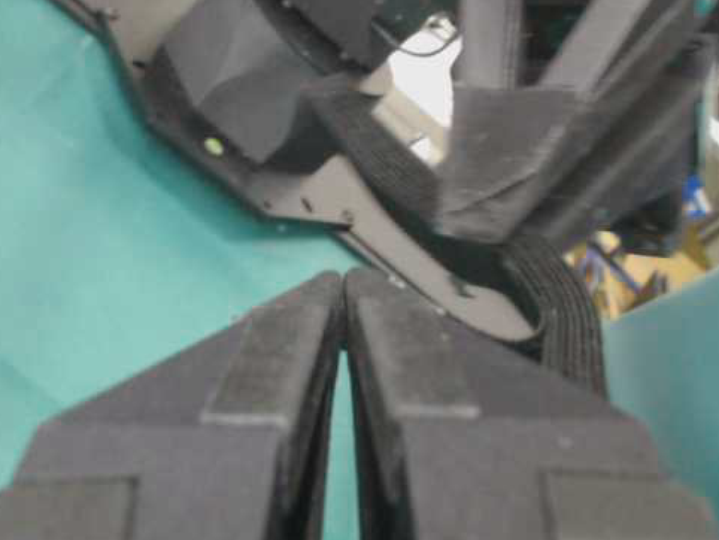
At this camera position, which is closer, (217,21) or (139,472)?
(139,472)

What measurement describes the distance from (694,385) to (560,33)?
580 mm

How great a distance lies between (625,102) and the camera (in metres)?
0.17

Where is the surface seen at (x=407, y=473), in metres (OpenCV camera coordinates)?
(0.004, 0.018, 0.083)

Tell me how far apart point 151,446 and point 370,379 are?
1.38 inches

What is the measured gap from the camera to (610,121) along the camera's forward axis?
164mm

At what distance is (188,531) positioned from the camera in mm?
76

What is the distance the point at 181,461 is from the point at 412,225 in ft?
0.30

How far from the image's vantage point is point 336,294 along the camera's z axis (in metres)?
0.14

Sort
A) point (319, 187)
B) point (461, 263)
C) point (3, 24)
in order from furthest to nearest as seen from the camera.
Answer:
point (319, 187) → point (3, 24) → point (461, 263)

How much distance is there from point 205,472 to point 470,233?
0.09 metres

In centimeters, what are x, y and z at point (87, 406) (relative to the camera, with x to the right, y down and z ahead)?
(-2.5, 1.3, 9.0)

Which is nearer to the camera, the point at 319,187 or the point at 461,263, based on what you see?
the point at 461,263

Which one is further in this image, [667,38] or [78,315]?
[78,315]

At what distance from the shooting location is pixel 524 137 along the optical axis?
156 mm

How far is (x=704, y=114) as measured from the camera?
0.668 ft

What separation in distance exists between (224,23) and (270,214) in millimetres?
115

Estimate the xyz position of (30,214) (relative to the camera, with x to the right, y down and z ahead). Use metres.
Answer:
(-0.152, -0.026, 0.444)

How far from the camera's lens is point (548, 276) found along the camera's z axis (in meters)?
0.15

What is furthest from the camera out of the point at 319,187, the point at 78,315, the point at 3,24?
the point at 319,187

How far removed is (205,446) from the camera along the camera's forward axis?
82 millimetres

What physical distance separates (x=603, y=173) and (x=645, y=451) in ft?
0.33

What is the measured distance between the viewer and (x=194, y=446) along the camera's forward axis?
0.269 feet
